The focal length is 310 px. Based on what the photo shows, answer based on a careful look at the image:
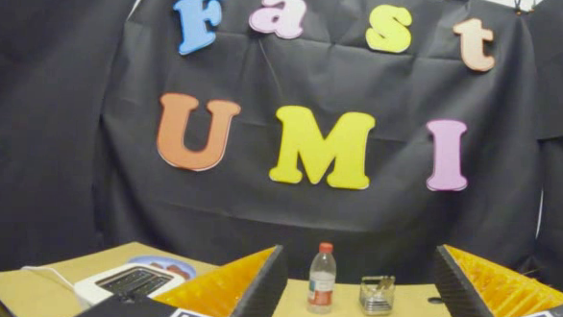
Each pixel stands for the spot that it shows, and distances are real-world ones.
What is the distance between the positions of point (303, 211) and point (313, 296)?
42.2 centimetres

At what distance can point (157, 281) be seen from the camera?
2.311 feet

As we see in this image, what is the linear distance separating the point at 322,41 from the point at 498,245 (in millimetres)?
1165

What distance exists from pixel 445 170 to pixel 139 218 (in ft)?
3.864

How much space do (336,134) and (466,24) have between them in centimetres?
82.7

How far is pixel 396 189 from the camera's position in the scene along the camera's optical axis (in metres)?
1.041

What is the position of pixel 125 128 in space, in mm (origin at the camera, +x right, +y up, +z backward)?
(-640, 104, -1122)

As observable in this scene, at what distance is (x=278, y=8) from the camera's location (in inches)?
46.39

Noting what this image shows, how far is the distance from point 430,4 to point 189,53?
3.595ft

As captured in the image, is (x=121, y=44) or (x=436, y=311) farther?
(x=121, y=44)

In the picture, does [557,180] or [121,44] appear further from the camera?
[121,44]

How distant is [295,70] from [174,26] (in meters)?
0.634

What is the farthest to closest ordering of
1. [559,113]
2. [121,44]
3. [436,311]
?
1. [121,44]
2. [559,113]
3. [436,311]

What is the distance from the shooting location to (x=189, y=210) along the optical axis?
3.569ft

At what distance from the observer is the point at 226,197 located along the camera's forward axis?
1.090 m

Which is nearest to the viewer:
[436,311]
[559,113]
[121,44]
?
[436,311]

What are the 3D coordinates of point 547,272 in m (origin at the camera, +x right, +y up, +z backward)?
(0.915, -0.563, -0.764)

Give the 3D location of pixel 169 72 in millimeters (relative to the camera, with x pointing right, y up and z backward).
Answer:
(-487, 375, -1186)

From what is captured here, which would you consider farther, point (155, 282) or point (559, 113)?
point (559, 113)

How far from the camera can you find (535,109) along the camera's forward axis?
94.2cm

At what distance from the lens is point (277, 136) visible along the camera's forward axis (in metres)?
1.119

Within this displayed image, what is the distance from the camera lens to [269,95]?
3.736 feet

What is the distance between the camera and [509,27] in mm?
1016
